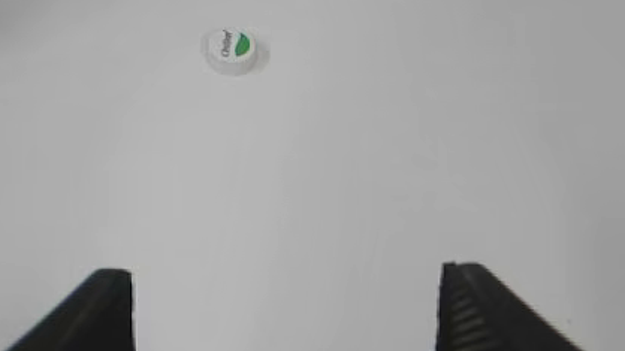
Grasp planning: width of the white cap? roughly 1.2 in
